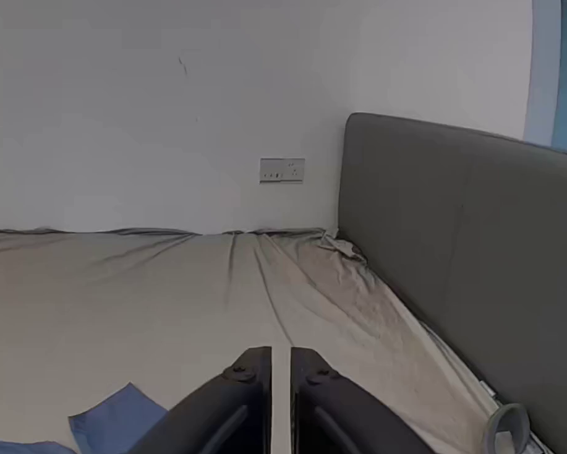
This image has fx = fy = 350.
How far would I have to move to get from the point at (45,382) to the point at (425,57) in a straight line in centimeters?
126.2
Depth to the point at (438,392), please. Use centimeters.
64.1
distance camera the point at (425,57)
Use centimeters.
90.3
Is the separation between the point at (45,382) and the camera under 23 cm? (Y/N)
N
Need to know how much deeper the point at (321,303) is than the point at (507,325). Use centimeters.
37.6
